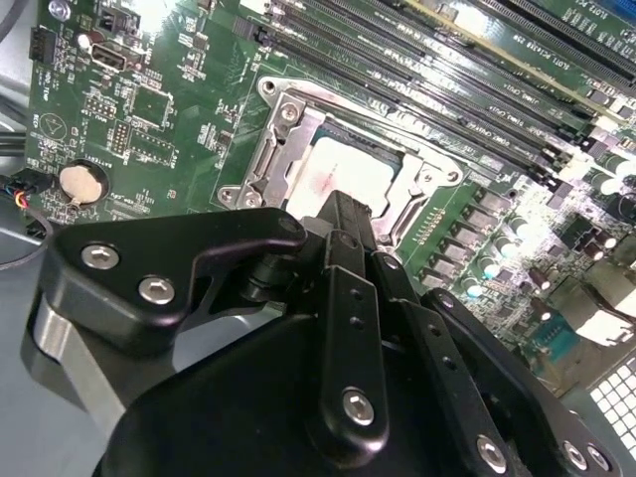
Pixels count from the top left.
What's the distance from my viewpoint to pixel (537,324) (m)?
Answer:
0.235 m
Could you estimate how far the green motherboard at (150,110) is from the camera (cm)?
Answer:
17.9 cm
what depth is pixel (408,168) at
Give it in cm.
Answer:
18.3 cm
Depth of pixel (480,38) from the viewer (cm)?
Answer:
16.0 cm
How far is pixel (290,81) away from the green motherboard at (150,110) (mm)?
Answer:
66 mm
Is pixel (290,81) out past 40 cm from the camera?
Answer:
no
